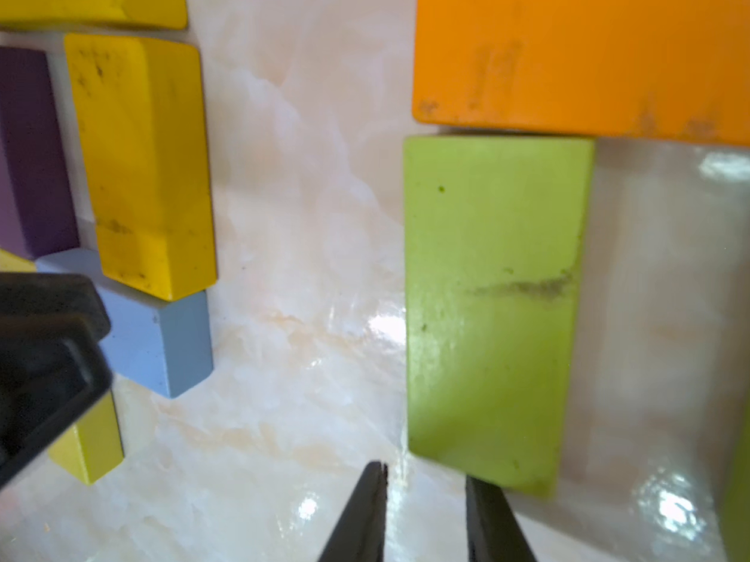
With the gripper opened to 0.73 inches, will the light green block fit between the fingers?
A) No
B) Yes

A

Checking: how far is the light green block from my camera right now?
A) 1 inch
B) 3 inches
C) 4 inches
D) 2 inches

B

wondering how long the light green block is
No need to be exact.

2 inches

